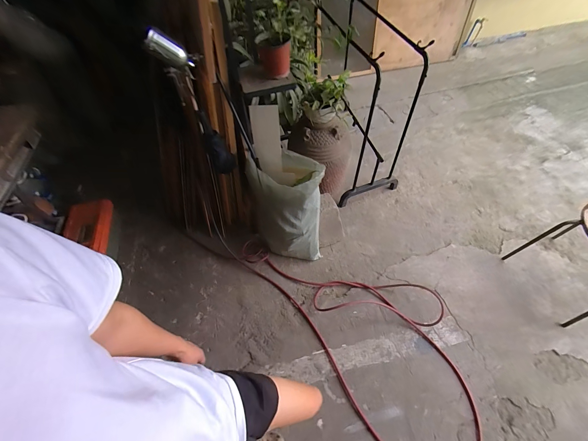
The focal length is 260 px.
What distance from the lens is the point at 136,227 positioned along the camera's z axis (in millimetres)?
1815

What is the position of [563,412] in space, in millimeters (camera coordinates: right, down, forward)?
(1144, 812, 1116)

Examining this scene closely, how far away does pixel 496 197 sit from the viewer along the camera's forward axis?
6.003ft

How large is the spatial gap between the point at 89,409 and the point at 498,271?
1.853 m

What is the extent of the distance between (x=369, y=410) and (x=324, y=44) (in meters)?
1.655

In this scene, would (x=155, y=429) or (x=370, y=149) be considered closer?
(x=155, y=429)

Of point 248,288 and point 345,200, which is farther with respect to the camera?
point 345,200

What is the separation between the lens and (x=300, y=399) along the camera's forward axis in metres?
0.670

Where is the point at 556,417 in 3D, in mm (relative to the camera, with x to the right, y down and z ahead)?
(1106, 828, 1107)

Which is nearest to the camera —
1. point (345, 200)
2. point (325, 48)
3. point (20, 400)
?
point (20, 400)

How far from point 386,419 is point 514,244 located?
1251 millimetres

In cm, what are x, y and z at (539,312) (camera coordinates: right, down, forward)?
(125.4, 46.9, 134.7)

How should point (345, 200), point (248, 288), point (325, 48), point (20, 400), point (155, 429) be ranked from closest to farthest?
point (20, 400)
point (155, 429)
point (325, 48)
point (248, 288)
point (345, 200)

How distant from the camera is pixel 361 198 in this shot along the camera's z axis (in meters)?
1.835

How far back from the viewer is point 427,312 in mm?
1344

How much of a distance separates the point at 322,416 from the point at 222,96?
1432 mm

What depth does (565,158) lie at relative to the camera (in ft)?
6.375

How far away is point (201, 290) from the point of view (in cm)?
149.7

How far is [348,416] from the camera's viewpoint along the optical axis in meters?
1.132

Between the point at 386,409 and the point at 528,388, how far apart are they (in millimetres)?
656

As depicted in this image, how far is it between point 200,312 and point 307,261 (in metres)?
0.650

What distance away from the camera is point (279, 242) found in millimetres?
1430
